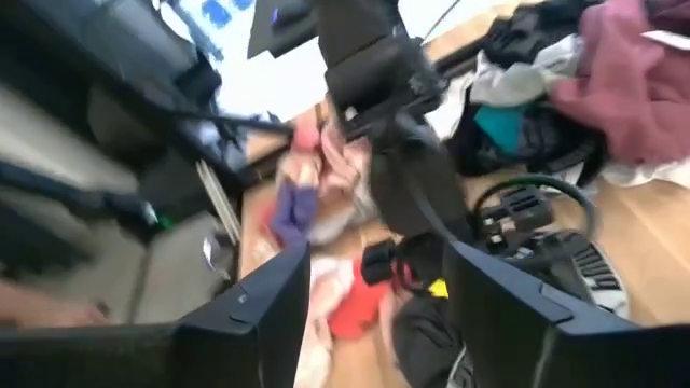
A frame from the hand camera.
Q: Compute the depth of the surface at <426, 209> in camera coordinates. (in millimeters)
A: Depth: 228 millimeters.
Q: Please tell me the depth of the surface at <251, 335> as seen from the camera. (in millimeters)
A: About 56 millimeters from the camera.
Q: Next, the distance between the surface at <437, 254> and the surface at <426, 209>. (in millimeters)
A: My estimate is 63 millimeters.
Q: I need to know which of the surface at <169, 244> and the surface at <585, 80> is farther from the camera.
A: The surface at <169, 244>, it's more distant.
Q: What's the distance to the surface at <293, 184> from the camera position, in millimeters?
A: The camera is 585 millimeters from the surface at <293, 184>.
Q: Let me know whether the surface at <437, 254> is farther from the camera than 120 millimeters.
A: yep
